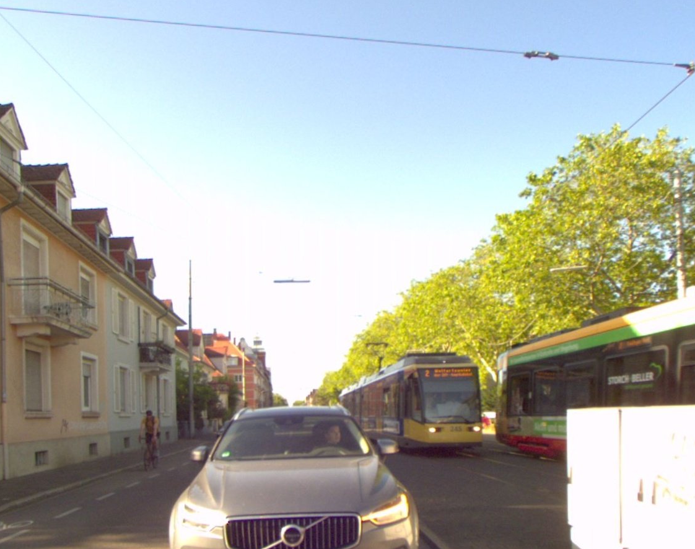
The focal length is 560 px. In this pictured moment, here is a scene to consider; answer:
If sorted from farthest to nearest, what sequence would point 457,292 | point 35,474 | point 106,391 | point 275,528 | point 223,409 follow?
point 223,409
point 457,292
point 106,391
point 35,474
point 275,528

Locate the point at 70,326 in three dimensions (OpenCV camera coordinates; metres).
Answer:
(-9.10, 1.60, 17.74)

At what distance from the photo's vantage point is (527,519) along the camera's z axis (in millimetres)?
7547

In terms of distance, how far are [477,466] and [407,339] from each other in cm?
4580

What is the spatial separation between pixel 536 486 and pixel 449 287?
117 ft

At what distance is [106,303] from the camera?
21.6 meters

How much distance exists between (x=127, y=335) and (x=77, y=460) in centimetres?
823

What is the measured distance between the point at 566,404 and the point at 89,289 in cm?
1640

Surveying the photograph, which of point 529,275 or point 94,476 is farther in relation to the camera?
point 529,275

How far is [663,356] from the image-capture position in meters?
10.8

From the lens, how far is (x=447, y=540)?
6460 millimetres

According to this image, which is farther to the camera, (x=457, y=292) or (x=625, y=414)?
(x=457, y=292)

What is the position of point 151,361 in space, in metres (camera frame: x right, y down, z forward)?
(-9.62, 4.10, 26.45)

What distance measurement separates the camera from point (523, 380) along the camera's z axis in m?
16.9

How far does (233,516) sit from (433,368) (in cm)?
1558

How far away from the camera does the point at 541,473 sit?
13125 millimetres

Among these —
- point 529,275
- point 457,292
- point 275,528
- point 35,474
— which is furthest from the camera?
point 457,292

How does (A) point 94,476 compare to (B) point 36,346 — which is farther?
(B) point 36,346

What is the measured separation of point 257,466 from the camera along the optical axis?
597cm

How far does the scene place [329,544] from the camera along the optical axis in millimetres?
3624

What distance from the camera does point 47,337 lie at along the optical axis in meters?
14.3

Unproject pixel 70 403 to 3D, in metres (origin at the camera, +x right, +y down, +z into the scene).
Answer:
(-9.02, 4.01, 17.04)

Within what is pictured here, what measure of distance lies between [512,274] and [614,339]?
16351 millimetres
